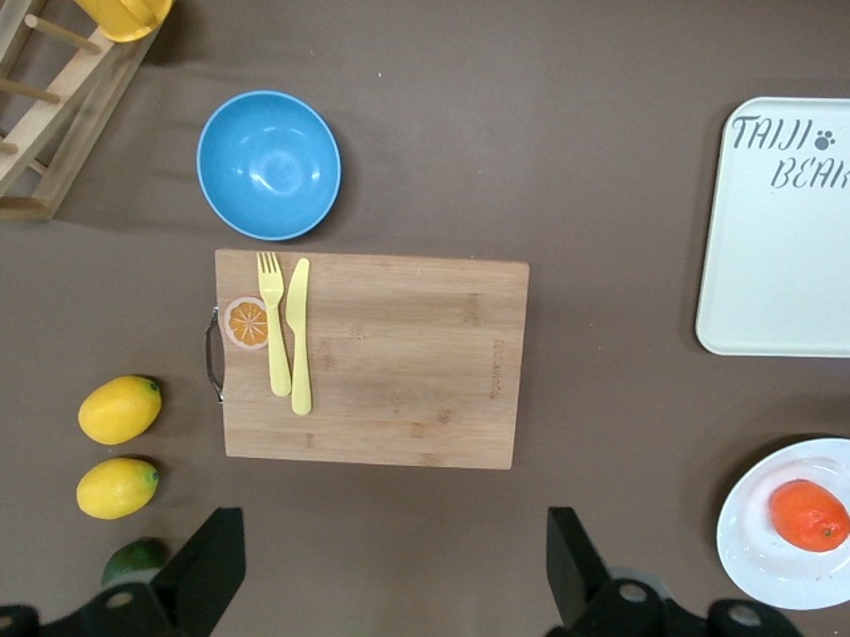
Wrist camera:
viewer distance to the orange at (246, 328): 21.7 inches
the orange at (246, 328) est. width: 1.8 inches
